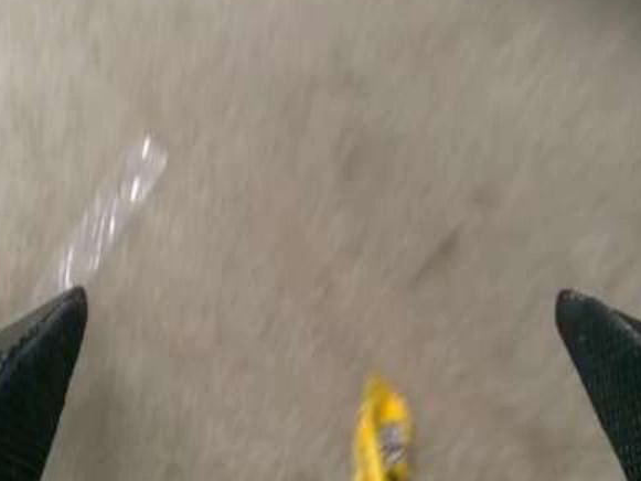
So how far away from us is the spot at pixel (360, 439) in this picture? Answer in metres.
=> I'd say 0.339m.
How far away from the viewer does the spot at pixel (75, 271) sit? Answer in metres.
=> About 0.436m.
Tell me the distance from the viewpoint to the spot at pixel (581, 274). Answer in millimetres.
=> Looks like 332mm.
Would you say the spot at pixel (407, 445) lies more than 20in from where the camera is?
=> no
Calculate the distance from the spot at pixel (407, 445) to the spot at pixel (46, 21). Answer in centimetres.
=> 47.2cm
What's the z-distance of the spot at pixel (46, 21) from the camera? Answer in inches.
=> 21.2in from the camera.
